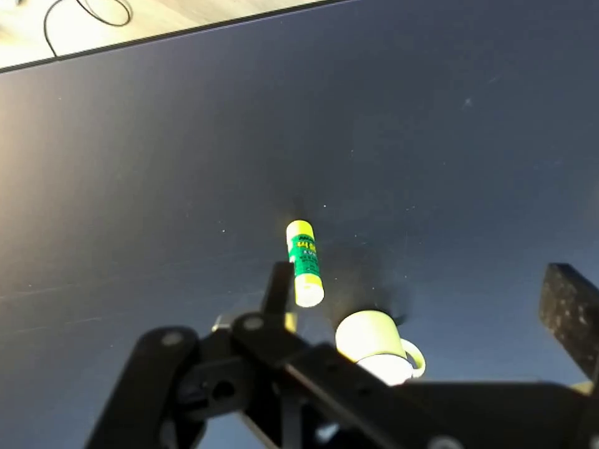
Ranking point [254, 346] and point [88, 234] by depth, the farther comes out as point [88, 234].
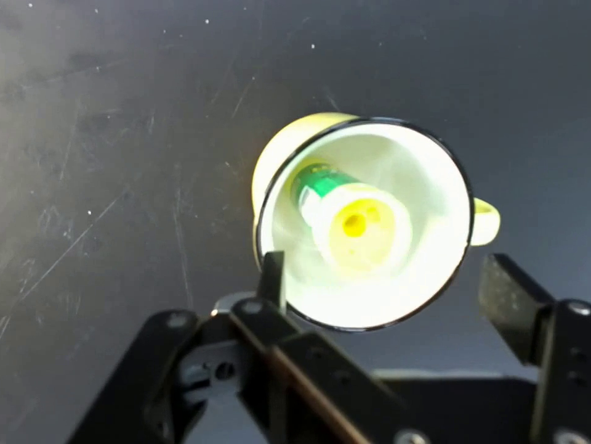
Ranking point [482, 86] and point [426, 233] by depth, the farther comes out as point [482, 86].
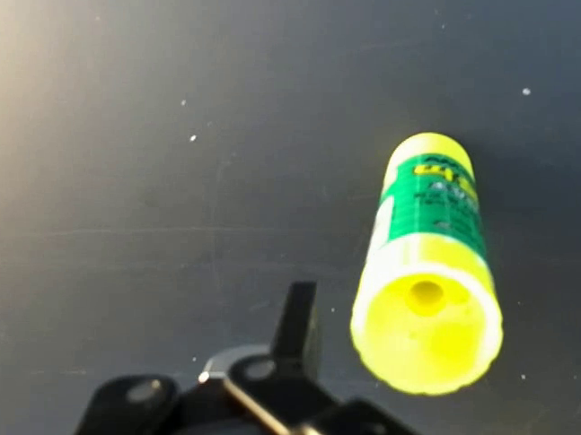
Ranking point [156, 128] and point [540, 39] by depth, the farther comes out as point [156, 128].
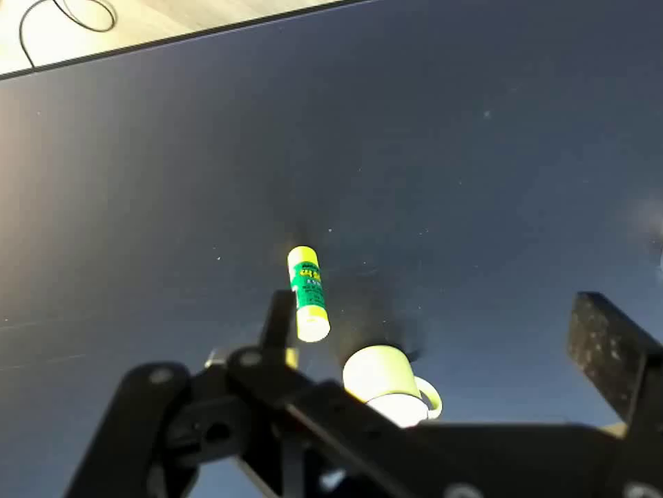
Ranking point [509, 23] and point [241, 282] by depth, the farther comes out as point [241, 282].
